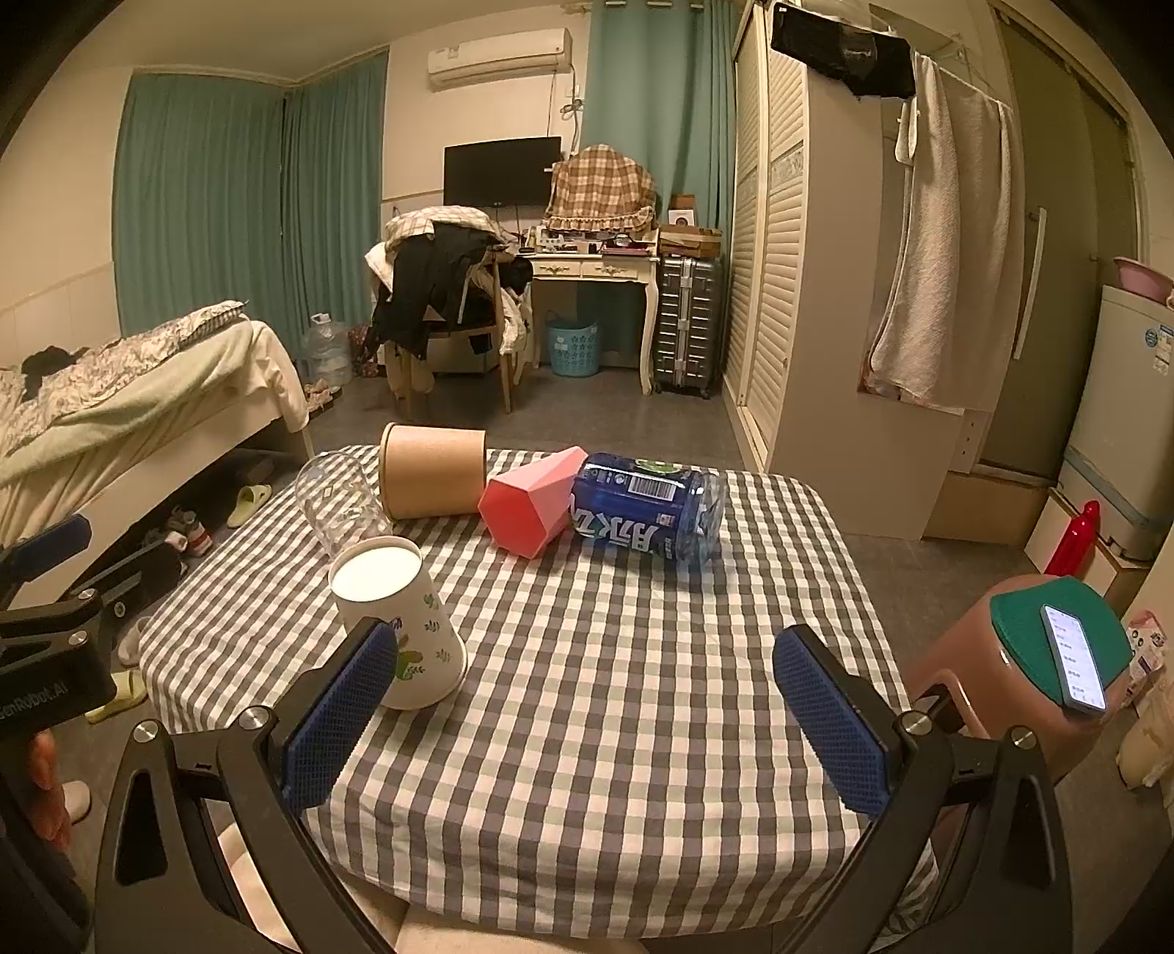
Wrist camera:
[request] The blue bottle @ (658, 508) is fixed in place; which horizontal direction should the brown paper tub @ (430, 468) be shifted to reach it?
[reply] right
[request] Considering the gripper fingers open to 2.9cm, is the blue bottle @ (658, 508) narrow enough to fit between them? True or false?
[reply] false
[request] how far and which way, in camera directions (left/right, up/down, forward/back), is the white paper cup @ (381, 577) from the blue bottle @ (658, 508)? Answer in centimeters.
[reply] left 15.3cm, down 3.2cm, back 10.5cm
